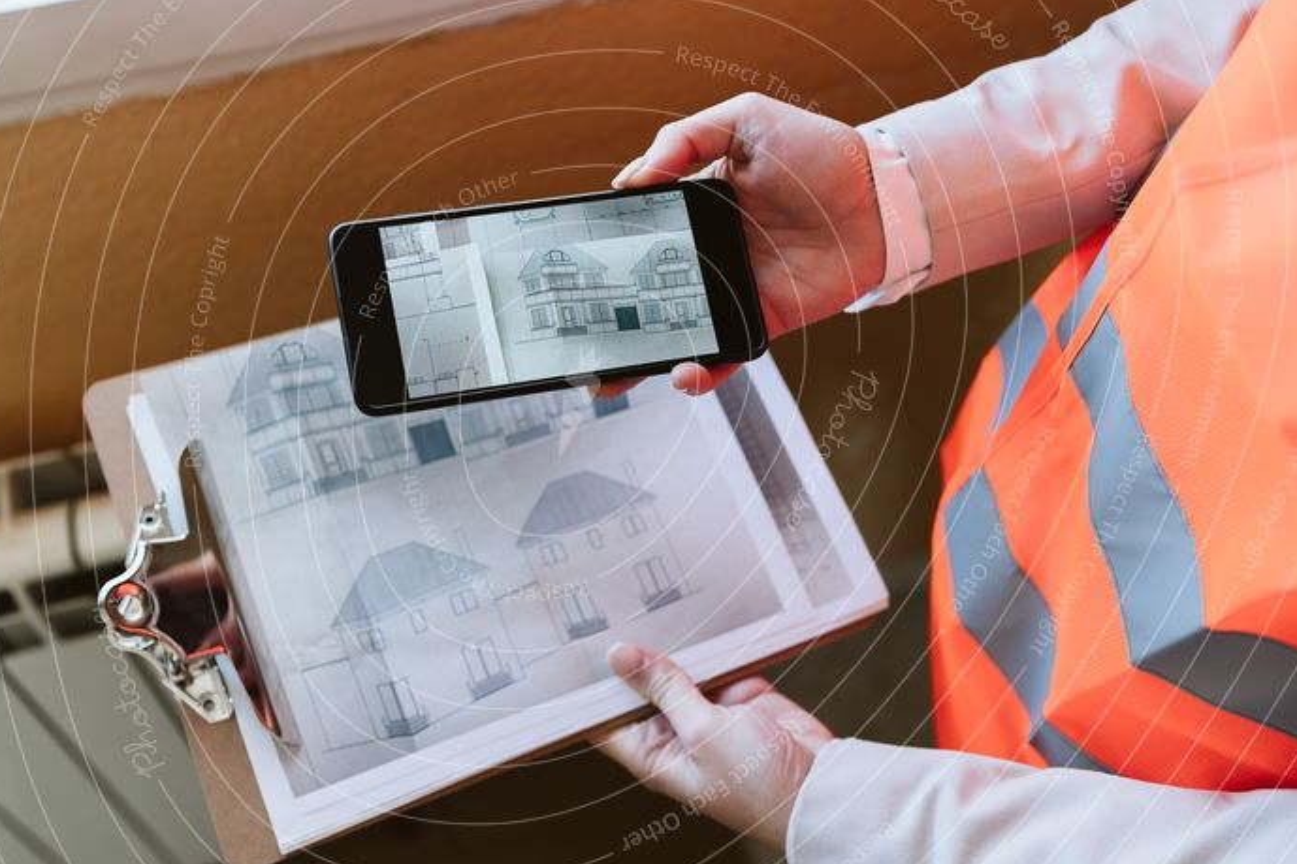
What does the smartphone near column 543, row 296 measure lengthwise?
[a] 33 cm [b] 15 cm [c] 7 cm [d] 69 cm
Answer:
b
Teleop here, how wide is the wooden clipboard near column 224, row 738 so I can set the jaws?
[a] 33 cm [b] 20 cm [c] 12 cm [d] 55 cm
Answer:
b
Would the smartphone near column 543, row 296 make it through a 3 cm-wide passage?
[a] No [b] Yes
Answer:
a
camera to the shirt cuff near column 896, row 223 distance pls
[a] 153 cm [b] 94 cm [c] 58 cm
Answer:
c
